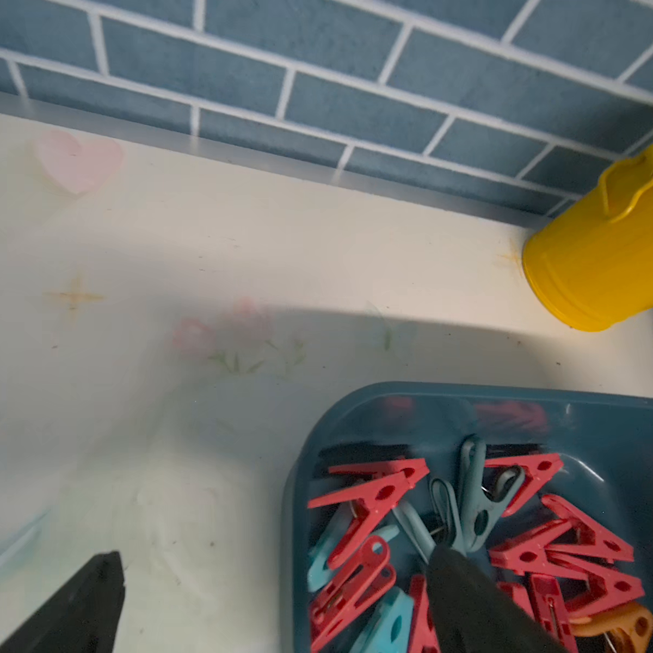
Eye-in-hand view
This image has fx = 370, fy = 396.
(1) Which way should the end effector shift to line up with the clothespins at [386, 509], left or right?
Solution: It's right for the clothespins at [386, 509].
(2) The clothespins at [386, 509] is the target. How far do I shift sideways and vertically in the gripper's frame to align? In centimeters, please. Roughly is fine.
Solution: Move 6 centimeters to the right and 6 centimeters down.
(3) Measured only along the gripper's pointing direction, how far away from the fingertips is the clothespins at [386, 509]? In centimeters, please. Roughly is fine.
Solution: 7 centimeters in the pointing direction.
